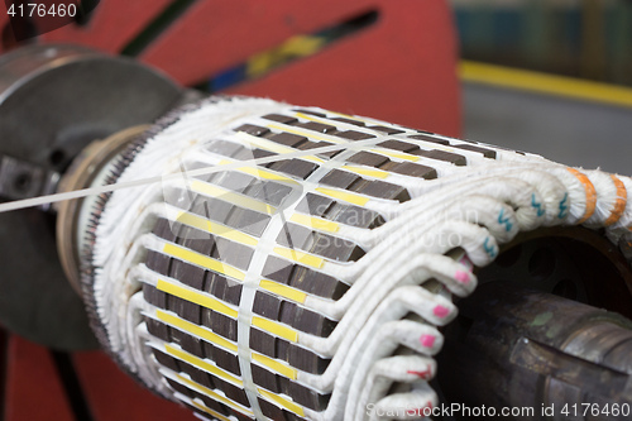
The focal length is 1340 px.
Q1. Depth to the yellow insulation strip located at (273, 146), please. Use meters.
A1. 1.52 meters, roughly.

Q2. How far into the scene is the orange tape band located at (588, 194), counting from the camera (meters)?
A2. Roughly 1.32 meters.

Q3. Any idea how wide the yellow insulation strip located at (273, 146) is (meters)?
A3. Just about 0.01 meters.

Q4. What is the direct line distance between the yellow insulation strip located at (273, 146) and the orange tape band located at (588, 194) (meters)?
A4. About 0.38 meters, straight-line.

